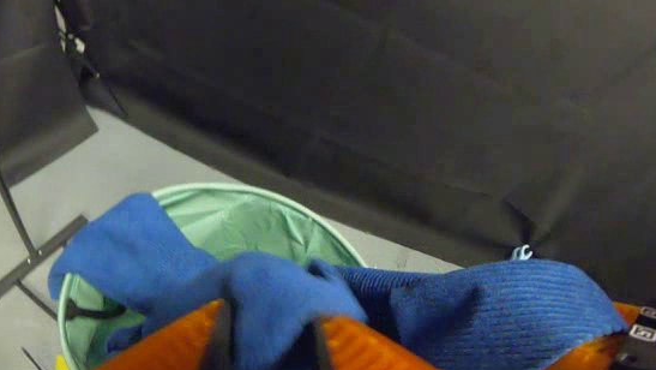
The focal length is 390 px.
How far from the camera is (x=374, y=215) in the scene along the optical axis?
3.939 feet

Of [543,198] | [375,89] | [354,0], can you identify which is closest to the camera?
[354,0]

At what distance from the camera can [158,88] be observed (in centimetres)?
90.2

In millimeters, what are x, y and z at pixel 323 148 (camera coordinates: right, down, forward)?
(-12, -107, 992)

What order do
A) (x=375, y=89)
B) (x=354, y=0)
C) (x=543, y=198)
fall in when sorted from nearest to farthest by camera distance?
1. (x=354, y=0)
2. (x=375, y=89)
3. (x=543, y=198)

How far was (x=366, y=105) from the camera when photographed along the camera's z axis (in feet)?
2.814

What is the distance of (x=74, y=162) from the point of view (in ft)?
3.023

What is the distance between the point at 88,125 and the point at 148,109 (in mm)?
201

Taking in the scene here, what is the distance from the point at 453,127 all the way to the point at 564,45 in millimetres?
350

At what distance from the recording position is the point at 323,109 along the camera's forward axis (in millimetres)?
886

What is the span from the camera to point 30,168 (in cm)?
82.4

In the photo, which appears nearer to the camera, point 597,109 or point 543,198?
point 597,109

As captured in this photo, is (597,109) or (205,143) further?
(205,143)

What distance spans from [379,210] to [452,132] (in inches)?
15.92

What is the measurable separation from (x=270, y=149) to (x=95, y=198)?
0.513 m

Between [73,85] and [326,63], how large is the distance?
0.665m

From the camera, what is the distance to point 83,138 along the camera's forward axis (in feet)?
3.164

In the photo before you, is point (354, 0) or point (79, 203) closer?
point (354, 0)

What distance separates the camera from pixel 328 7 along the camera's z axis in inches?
26.36

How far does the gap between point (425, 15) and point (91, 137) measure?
0.986 metres

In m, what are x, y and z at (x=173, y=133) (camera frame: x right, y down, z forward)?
(-0.448, -0.162, 1.037)

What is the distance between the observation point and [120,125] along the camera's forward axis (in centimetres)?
104.7

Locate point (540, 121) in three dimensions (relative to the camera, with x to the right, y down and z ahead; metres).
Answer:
(0.528, -0.156, 0.831)
